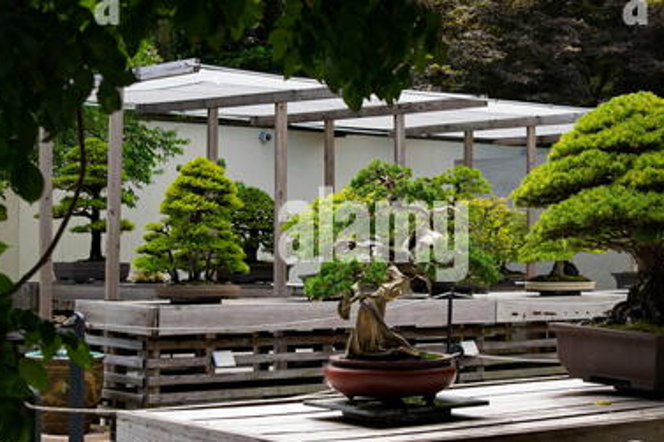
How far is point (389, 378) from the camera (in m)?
2.73
